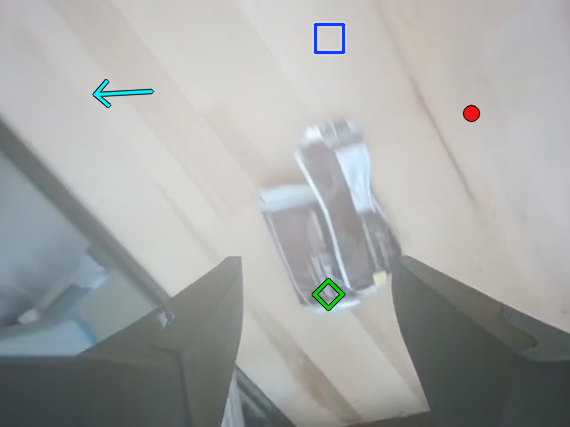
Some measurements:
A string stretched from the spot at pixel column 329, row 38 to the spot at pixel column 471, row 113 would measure 6cm.
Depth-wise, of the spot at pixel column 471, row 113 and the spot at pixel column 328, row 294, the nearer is the spot at pixel column 471, row 113.
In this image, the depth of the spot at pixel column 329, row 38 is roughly 15cm.
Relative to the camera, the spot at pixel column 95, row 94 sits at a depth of 19cm.
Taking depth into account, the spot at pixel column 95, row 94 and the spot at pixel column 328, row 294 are 15cm apart.
